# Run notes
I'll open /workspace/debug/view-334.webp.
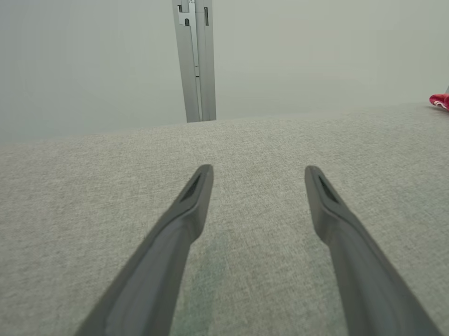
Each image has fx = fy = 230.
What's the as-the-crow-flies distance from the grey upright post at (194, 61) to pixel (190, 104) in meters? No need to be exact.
0.10m
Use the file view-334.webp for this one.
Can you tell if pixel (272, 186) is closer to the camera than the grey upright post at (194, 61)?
yes
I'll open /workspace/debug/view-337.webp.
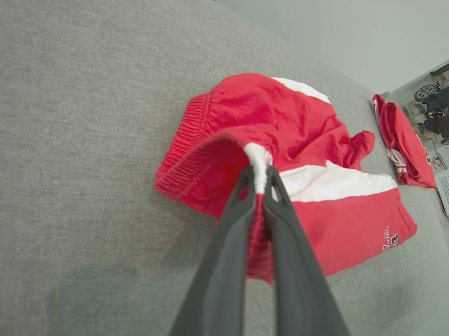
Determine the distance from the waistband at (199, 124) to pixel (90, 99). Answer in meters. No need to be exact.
0.08m
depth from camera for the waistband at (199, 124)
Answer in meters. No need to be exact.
0.18m
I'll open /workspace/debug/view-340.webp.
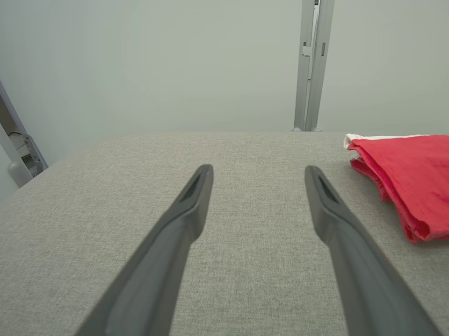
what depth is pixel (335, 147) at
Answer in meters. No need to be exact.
0.37m
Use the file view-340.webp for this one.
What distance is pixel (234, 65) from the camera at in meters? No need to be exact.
0.68m
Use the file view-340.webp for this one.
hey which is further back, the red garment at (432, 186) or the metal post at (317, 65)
the metal post
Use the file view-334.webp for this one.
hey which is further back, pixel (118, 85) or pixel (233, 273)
pixel (118, 85)
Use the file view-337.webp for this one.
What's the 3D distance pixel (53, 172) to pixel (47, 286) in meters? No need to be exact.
0.06m
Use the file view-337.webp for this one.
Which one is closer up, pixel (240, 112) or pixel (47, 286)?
pixel (47, 286)
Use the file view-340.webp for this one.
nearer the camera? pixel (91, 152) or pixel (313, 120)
pixel (91, 152)
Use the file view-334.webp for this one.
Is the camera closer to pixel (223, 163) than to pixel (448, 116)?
yes
